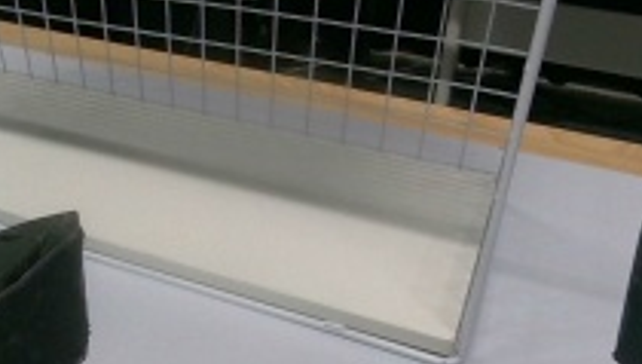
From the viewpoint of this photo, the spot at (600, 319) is 335 millimetres away.
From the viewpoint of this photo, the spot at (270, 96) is 521 millimetres away.
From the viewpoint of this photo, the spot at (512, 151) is 272 millimetres away.
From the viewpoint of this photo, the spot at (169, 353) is 294 millimetres away.
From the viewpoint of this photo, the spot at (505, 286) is 353 millimetres away.
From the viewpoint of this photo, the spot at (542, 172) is 457 millimetres away.
